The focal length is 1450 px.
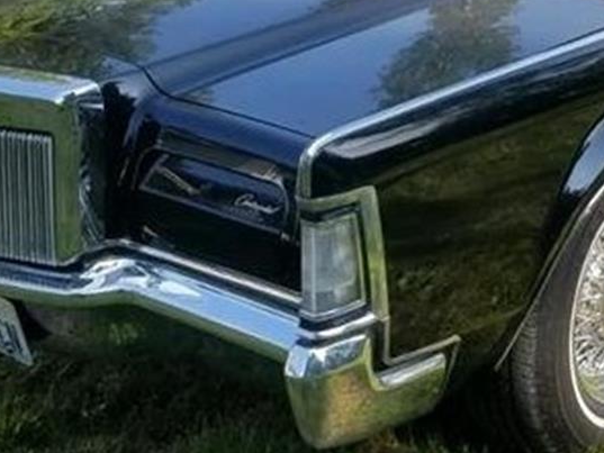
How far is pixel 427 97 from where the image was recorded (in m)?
2.74

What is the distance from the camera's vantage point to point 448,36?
121 inches

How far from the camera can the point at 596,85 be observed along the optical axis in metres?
3.00

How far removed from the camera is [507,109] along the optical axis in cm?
282

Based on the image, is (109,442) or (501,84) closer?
(501,84)

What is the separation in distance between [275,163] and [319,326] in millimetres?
306

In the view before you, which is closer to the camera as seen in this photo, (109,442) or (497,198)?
(497,198)

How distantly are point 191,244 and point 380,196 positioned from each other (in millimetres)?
425

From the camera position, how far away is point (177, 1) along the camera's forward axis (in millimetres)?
3425

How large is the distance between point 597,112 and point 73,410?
1.46 meters

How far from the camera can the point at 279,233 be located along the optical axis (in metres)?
2.67

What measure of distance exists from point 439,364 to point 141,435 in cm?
96

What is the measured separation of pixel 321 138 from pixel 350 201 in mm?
125

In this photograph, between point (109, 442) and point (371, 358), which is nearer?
point (371, 358)

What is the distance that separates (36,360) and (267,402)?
0.62 meters

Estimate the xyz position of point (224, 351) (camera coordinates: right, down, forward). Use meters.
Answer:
(-0.14, 0.23, 2.74)

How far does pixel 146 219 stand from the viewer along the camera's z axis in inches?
114

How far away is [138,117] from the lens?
2.87 metres

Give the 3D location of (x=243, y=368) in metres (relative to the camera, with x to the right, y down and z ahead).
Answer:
(-0.11, 0.26, 2.72)

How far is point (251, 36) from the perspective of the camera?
10.2 feet

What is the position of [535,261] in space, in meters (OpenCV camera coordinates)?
(0.47, 0.07, 2.90)
